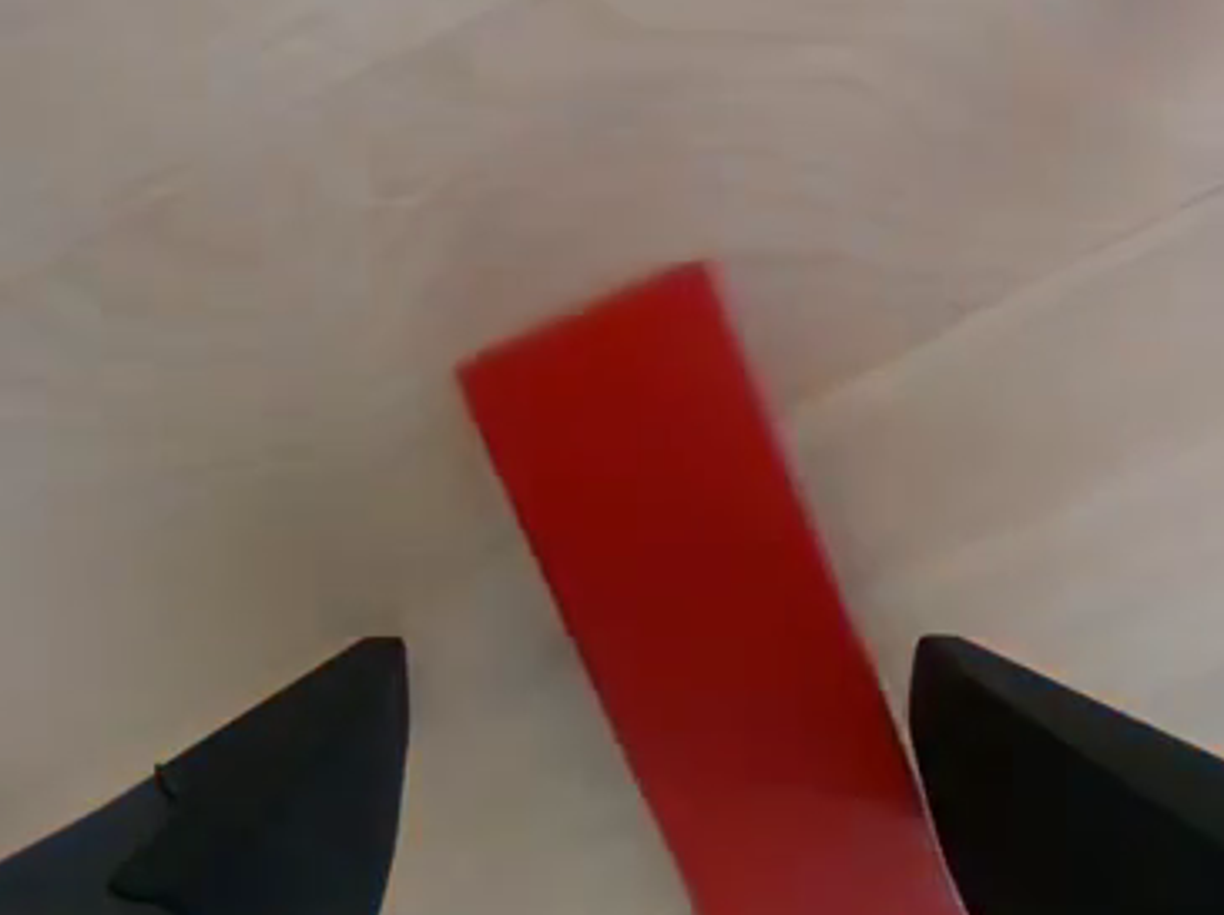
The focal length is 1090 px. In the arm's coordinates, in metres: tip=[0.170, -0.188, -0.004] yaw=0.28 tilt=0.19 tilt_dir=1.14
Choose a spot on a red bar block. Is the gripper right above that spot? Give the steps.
Red bar block: at (699, 641)
Spot straight below the gripper: (637, 682)
Error right in the image ≈ 0.006 m
Error up in the image ≈ 0.005 m
Image right, in the arm's axes = (cos(yaw), sin(yaw)) = (cos(0.28), sin(0.28)) = (0.961, 0.276)
Image up, in the arm's axes = (-sin(yaw), cos(yaw)) = (-0.276, 0.961)
Move = error right * image right + error up * image up = 0.006 * (0.961, 0.276) + 0.005 * (-0.276, 0.961) = (0.004, 0.006) m
Target = tip + move = (0.170, -0.188) + (0.004, 0.006) = (0.174, -0.182) m
Length of the move = sqrt(0.004^2 + 0.006^2) = 0.007 m
Lined up (within 0.02 m)? 0.007 < 0.02, so yes
